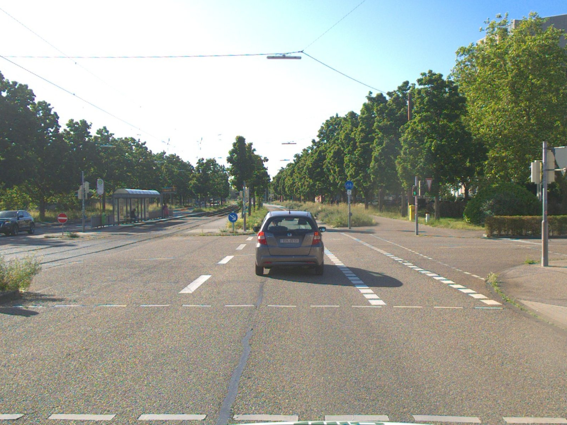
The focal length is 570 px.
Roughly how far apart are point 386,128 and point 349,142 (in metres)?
13.5

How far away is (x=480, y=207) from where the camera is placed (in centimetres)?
3833

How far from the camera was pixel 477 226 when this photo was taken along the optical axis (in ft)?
121

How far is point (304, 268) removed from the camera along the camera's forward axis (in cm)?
1318

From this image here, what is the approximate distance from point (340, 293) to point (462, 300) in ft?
7.54

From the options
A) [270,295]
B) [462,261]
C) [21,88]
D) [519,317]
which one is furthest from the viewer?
[21,88]

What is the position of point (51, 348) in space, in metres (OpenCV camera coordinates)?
(-2.66, 1.48, 6.69)

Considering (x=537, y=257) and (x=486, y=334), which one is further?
(x=537, y=257)

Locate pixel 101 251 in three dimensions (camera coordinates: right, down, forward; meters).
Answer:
(-7.19, 1.49, 22.99)

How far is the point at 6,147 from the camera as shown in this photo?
5472 cm

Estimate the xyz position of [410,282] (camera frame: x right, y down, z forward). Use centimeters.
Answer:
(282, 148, 1266)

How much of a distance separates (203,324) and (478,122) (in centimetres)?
4210

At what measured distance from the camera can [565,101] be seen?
40.1 metres

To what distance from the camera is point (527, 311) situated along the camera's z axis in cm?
922

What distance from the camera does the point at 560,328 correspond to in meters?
7.84

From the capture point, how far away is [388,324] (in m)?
8.07

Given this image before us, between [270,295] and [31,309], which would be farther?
[270,295]

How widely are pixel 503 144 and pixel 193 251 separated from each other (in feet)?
92.5

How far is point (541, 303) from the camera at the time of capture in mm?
9655

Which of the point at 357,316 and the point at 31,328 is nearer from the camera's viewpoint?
the point at 31,328

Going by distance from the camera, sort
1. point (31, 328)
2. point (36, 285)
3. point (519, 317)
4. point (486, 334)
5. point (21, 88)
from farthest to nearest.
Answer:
point (21, 88)
point (36, 285)
point (519, 317)
point (31, 328)
point (486, 334)

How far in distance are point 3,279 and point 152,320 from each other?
12.4ft

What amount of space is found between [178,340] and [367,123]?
59982 mm
